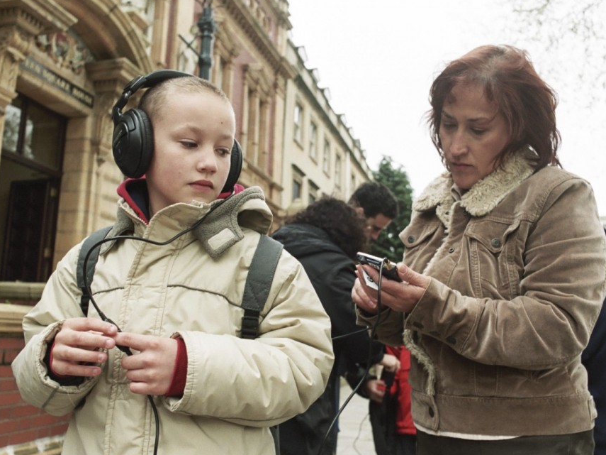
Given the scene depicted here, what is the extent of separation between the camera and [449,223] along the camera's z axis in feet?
5.62

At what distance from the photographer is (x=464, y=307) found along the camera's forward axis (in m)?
1.39

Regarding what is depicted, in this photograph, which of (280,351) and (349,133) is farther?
(349,133)

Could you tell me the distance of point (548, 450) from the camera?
1416mm

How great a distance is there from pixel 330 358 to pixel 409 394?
168 cm

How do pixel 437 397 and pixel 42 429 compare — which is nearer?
pixel 437 397

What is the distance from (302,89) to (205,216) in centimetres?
2214

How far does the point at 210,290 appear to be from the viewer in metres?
1.40

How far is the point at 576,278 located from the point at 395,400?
69.8 inches

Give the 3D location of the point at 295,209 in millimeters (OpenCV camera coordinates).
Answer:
(-100, -230, 7042)

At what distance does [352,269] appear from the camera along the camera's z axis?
109 inches

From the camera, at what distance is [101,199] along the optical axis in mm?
9638

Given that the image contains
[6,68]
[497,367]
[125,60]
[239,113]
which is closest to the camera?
[497,367]

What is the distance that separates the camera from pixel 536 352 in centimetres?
135

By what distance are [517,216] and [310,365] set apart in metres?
0.72

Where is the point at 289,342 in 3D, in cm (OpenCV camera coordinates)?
(-3, 29, 136)

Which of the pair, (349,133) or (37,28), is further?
(349,133)

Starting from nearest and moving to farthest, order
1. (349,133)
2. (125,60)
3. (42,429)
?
(42,429), (125,60), (349,133)

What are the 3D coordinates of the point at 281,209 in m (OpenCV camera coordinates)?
(-0.77, -0.64, 19.69)

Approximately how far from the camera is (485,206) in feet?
5.21

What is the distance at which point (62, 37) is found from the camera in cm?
909

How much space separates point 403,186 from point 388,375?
25461 mm

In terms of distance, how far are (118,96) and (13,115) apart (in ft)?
5.74
